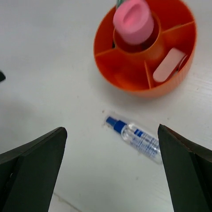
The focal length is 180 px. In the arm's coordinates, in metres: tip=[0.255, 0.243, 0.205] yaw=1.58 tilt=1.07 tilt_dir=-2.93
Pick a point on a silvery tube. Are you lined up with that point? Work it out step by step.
Silvery tube: pixel (140, 139)
Going straight down, the gripper lands at: (149, 132)
Error right in the image ≈ -0.013 m
Error up in the image ≈ -0.011 m
Image right, in the arm's axes = (cos(yaw), sin(yaw)) = (cos(1.58), sin(1.58)) = (-0.009, 1.000)
Image up, in the arm's axes = (-sin(yaw), cos(yaw)) = (-1.000, -0.009)
Move = error right * image right + error up * image up = -0.013 * (-0.009, 1.000) + (-0.011) * (-1.000, -0.009) = (0.011, -0.013) m
Target = tip + move = (0.255, 0.243) + (0.011, -0.013) = (0.266, 0.230) m
Length of the move = sqrt(0.011^2 + (-0.013)^2) = 0.017 m
Lined up (within 0.02 m)? 0.017 < 0.02, so yes
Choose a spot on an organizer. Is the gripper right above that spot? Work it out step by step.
Organizer: pixel (121, 66)
Going straight down, the gripper lands at: (149, 132)
Error right in the image ≈ -0.036 m
Error up in the image ≈ 0.114 m
Image right, in the arm's axes = (cos(yaw), sin(yaw)) = (cos(1.58), sin(1.58)) = (-0.009, 1.000)
Image up, in the arm's axes = (-sin(yaw), cos(yaw)) = (-1.000, -0.009)
Move = error right * image right + error up * image up = -0.036 * (-0.009, 1.000) + 0.114 * (-1.000, -0.009) = (-0.114, -0.037) m
Target = tip + move = (0.255, 0.243) + (-0.114, -0.037) = (0.141, 0.206) m
Length of the move = sqrt((-0.114)^2 + (-0.037)^2) = 0.120 m
Lined up (within 0.02 m)? 0.120 >= 0.02, so no
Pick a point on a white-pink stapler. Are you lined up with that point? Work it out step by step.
White-pink stapler: pixel (170, 65)
Going straight down, the gripper lands at: (149, 132)
Error right in the image ≈ 0.046 m
Error up in the image ≈ 0.097 m
Image right, in the arm's axes = (cos(yaw), sin(yaw)) = (cos(1.58), sin(1.58)) = (-0.009, 1.000)
Image up, in the arm's axes = (-sin(yaw), cos(yaw)) = (-1.000, -0.009)
Move = error right * image right + error up * image up = 0.046 * (-0.009, 1.000) + 0.097 * (-1.000, -0.009) = (-0.097, 0.045) m
Target = tip + move = (0.255, 0.243) + (-0.097, 0.045) = (0.158, 0.288) m
Length of the move = sqrt((-0.097)^2 + 0.045^2) = 0.107 m
Lined up (within 0.02 m)? 0.107 >= 0.02, so no
